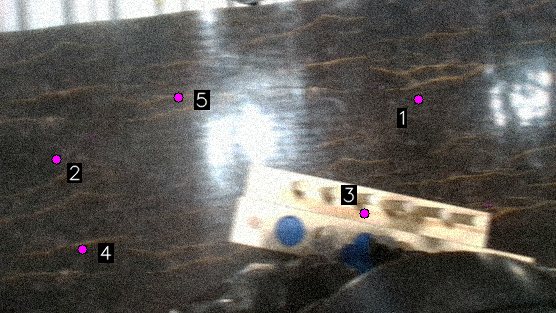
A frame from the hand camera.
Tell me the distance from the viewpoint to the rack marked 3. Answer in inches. 14.9
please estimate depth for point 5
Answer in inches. 15.2
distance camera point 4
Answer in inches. 14.8
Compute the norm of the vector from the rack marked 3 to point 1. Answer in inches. 5.1
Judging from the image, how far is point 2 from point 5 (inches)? 5.1
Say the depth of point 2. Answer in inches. 14.9
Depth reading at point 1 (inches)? 15.7
